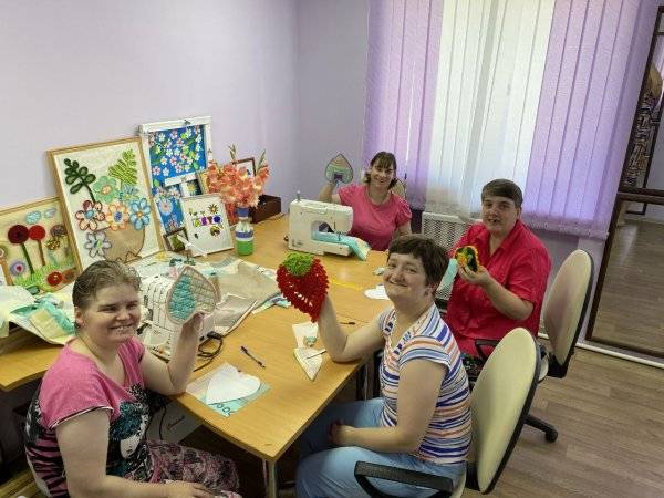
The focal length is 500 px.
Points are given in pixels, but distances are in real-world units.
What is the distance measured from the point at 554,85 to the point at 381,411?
2.08 meters

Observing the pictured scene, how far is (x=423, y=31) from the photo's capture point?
2984 millimetres

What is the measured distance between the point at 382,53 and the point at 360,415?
7.58 ft

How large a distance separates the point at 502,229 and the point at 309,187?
6.48 ft

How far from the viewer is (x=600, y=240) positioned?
116 inches

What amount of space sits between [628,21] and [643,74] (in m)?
0.28

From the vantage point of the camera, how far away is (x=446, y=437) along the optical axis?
1.46 m

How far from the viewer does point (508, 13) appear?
9.00 feet

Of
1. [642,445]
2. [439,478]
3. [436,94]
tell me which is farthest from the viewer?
[436,94]

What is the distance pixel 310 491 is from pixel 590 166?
7.67ft

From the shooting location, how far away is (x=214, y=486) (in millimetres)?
1595

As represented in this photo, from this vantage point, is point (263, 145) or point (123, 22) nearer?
point (123, 22)

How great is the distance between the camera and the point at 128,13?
2.20 metres

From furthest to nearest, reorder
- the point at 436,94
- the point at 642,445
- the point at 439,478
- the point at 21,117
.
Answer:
the point at 436,94
the point at 642,445
the point at 21,117
the point at 439,478

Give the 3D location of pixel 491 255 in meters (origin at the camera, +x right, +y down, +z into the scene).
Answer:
(0.68, 0.03, 2.10)

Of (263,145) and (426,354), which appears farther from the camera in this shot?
(263,145)

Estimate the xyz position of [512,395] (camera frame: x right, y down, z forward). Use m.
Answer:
(0.50, 0.40, 1.37)

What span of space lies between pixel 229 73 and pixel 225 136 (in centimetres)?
36

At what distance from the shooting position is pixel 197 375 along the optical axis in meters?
1.58

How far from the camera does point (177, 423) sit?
230cm

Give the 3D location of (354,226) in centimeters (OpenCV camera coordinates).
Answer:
(13, -13, 283)

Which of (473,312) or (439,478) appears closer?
(439,478)

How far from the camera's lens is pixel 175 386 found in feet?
4.85
